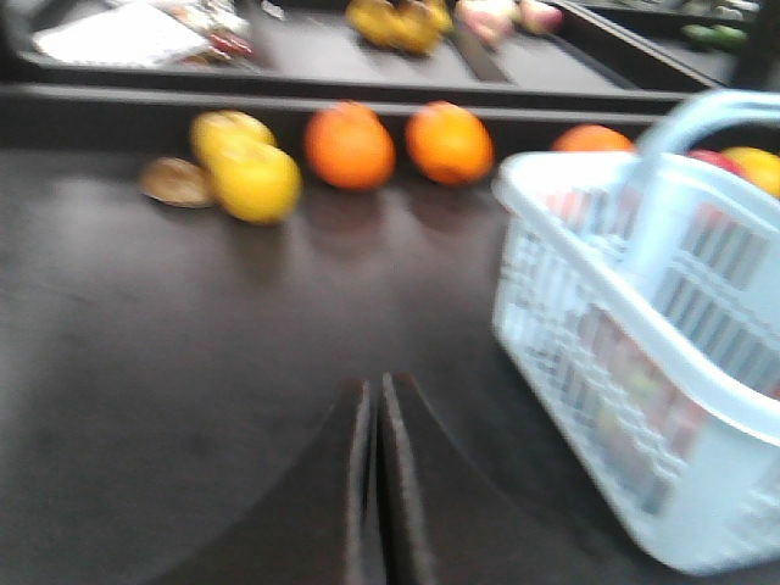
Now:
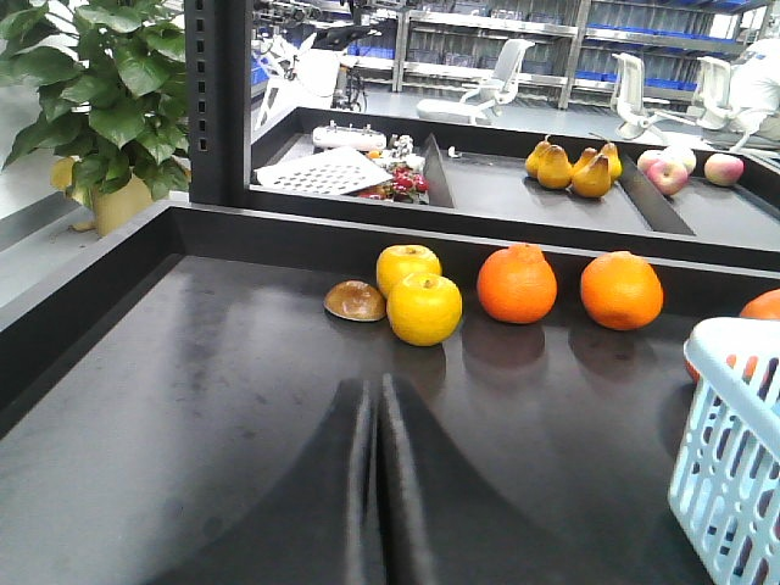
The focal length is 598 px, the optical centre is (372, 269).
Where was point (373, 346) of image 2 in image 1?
[207, 230]
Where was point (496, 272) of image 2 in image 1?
[329, 137]
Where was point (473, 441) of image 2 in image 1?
[320, 310]
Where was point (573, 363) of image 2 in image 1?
[410, 221]
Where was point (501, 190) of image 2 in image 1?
[327, 50]
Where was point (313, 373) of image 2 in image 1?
[143, 266]
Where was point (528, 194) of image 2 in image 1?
[354, 52]
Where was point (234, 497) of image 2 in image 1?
[67, 410]
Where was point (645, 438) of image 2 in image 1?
[477, 281]
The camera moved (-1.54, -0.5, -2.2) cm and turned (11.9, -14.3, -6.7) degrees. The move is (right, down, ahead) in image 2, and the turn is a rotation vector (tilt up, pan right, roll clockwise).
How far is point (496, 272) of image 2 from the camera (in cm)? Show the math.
Same point in image 1: (329, 137)
Lens distortion: small
Without the rotation = (329, 137) rotated by (-11.9, 14.3, 6.7) degrees = (487, 267)
Parallax in x = 487 - 496 = -9 px, too small to triangulate
Depth ≈ 73.4 cm
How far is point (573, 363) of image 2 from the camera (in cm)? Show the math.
Same point in image 1: (410, 221)
Lens distortion: small
Without the rotation = (410, 221) rotated by (-11.9, 14.3, 6.7) degrees = (565, 361)
Parallax in x = 565 - 573 = -8 px, too small to triangulate
Depth ≈ 68.0 cm
